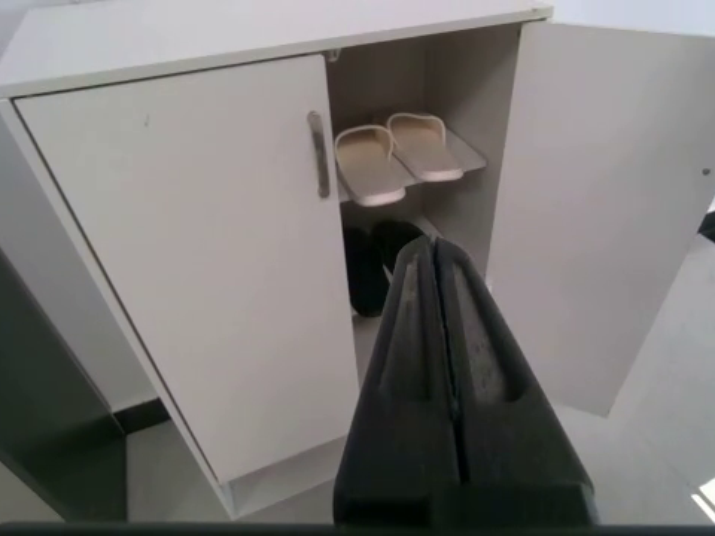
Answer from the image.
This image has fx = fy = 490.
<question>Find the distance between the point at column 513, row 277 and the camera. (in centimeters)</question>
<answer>72.8 cm</answer>
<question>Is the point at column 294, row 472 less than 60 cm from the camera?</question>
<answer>no</answer>
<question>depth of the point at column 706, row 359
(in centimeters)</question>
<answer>108.6 cm</answer>
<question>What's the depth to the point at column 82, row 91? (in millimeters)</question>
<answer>400 mm</answer>
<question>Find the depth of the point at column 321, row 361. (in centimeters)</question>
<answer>71.2 cm</answer>
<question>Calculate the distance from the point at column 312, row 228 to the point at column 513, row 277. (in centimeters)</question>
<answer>33.7 cm</answer>
